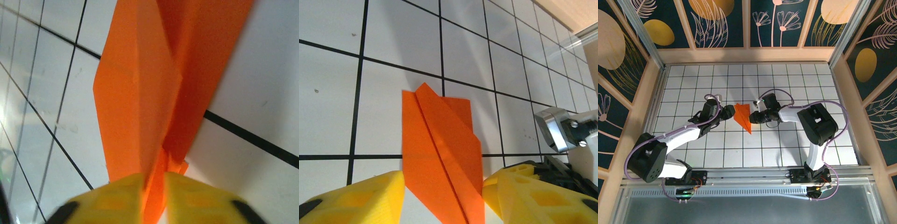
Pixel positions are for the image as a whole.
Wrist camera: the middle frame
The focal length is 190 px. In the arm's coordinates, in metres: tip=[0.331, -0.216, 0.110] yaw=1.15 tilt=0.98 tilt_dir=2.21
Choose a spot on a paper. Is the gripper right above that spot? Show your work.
Paper: at (439, 158)
Going straight down, the gripper lands at: (386, 179)
Offset right in the image ≈ 0.057 m
Offset up in the image ≈ 0.024 m
Image right, in the arm's axes = (cos(yaw), sin(yaw)) = (cos(1.15), sin(1.15)) = (0.408, 0.913)
Image up, in the arm's axes = (-sin(yaw), cos(yaw)) = (-0.913, 0.408)
Move = offset right × image right + offset up × image up = 0.057 × (0.408, 0.913) + 0.024 × (-0.913, 0.408) = (0.001, 0.062) m
Target = tip + move = (0.331, -0.216) + (0.001, 0.062) = (0.332, -0.154) m
Length of the move = √(0.001² + 0.062²) = 0.062 m
Lined up (within 0.02 m)? 0.062 ≥ 0.02, so no
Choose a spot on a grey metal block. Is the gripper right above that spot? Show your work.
Grey metal block: at (554, 128)
Going straight down, the gripper lands at: (386, 179)
Offset right in the image ≈ 0.121 m
Offset up in the image ≈ 0.045 m
Image right, in the arm's axes = (cos(yaw), sin(yaw)) = (cos(1.15), sin(1.15)) = (0.408, 0.913)
Image up, in the arm's axes = (-sin(yaw), cos(yaw)) = (-0.913, 0.408)
Move = offset right × image right + offset up × image up = 0.121 × (0.408, 0.913) + 0.045 × (-0.913, 0.408) = (0.008, 0.129) m
Target = tip + move = (0.331, -0.216) + (0.008, 0.129) = (0.339, -0.087) m
Length of the move = √(0.008² + 0.129²) = 0.129 m
Lined up (within 0.02 m)? 0.129 ≥ 0.02, so no
